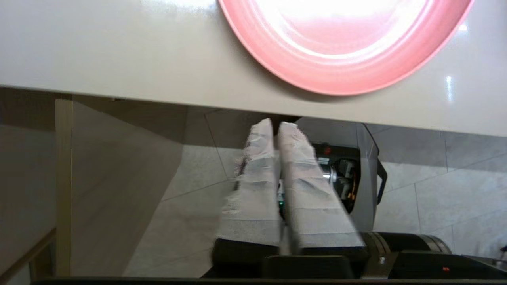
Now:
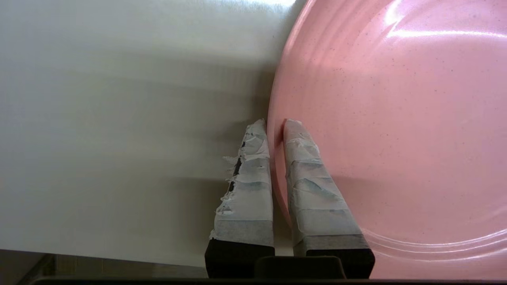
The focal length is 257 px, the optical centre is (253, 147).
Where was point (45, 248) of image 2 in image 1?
[54, 86]
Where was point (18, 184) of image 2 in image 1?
[36, 22]
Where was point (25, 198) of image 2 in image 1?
[41, 36]
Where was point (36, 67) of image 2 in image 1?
out of view
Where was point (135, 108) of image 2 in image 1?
out of view
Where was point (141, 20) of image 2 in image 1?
out of view
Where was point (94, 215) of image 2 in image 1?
[92, 51]
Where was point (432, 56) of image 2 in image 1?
out of view
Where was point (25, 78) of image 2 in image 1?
out of view
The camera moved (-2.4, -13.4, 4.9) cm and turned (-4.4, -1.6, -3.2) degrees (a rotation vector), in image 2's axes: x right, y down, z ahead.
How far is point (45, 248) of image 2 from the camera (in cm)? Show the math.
Match in image 1: (54, 86)
Lens distortion: small
Corrected for the turn = (54, 86) rotated by (4.4, 1.6, 3.2) degrees = (65, 55)
Disparity in y = 55 - 248 = -193 px
Pixels from centre = 55 - 147 = -92 px
Depth = (focal length × move down - pixels from centre × move ahead) / disparity = (257 × (-13.4) - (-92) × 4.9) / (-193) = (-3443.8 - (-450.8)) / (-193) = -2993 / (-193) = 15.5 cm
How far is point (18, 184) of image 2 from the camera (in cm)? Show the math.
Match in image 1: (36, 22)
Lens distortion: small
Corrected for the turn = (36, 22) rotated by (4.4, 1.6, 3.2) degrees = (47, -12)
Disparity in y = -12 - 184 = -196 px
Pixels from centre = -12 - 147 = -159 px
Depth = (focal length × move down - pixels from centre × move ahead) / disparity = (257 × (-13.4) - (-159) × 4.9) / (-196) = (-3443.8 - (-779.1)) / (-196) = -2664.7 / (-196) = 13.6 cm
